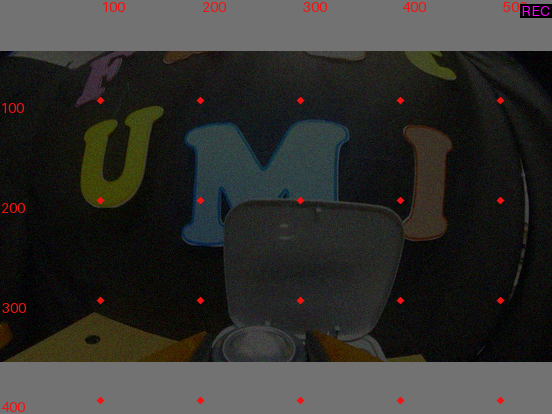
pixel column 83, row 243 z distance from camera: 48.8 cm
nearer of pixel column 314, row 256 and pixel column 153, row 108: Pixel column 314, row 256
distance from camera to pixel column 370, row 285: 21.6 cm
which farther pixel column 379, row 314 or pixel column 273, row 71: Pixel column 273, row 71
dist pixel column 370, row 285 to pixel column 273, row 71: 55.2 cm
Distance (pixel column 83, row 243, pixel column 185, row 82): 60.4 cm
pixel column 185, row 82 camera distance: 49.0 cm
